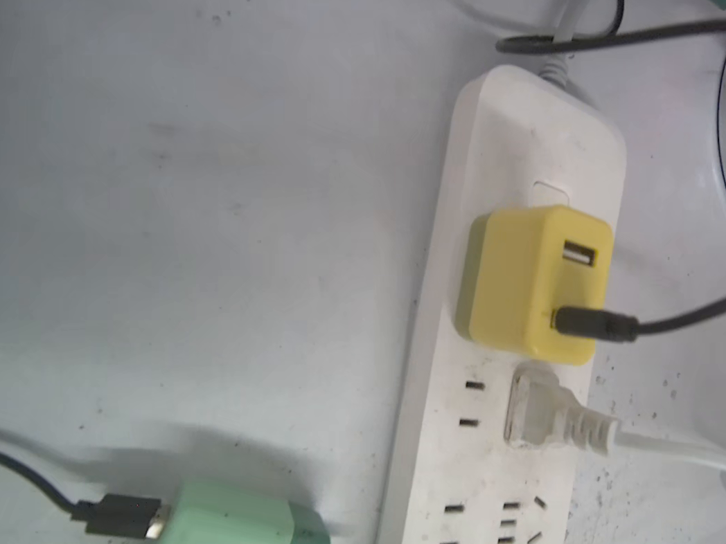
Now determine: pixel x=397, y=471 or pixel x=625, y=387, which is farther from the camera? pixel x=625, y=387
I want to know how far pixel x=536, y=340 is from the camera. [centimetres] 11.8 cm
Give the depth of pixel x=267, y=39 relative to the camera. [centimetres] 16.4 cm
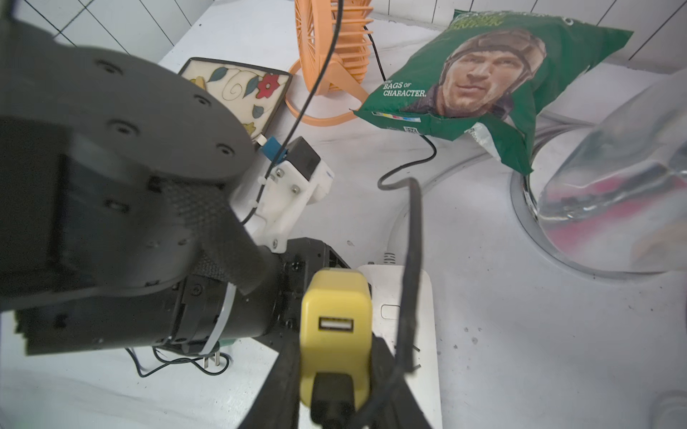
Now determine: pixel x=546, y=57 or pixel x=356, y=30, which is farther from the camera? pixel x=356, y=30
I want to know how far pixel x=125, y=341 is from the camera. [centimetres] 10.6 cm
Give the depth of pixel x=538, y=305 relative to the camera. [centimetres] 22.7 cm
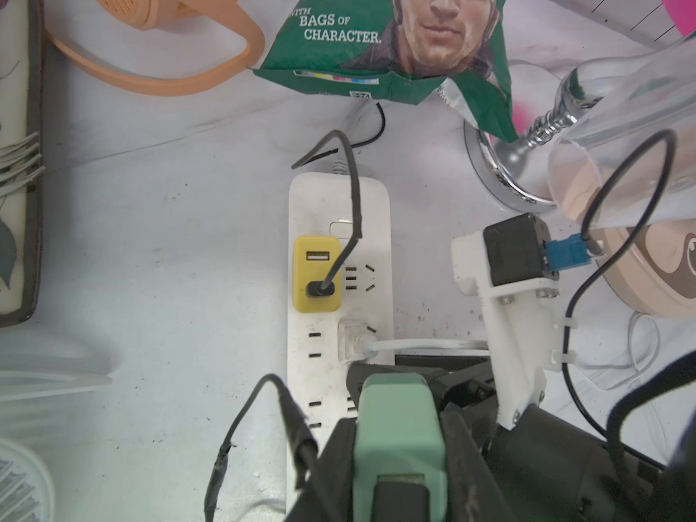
Now determine: pixel x=392, y=383 or pixel x=152, y=483, which is farther from the camera? pixel x=152, y=483
I want to know how far pixel x=196, y=423 is from the camera. [centimetres] 20.6 cm
Give the depth of pixel x=91, y=198 relative to the camera. [centimetres] 20.8 cm
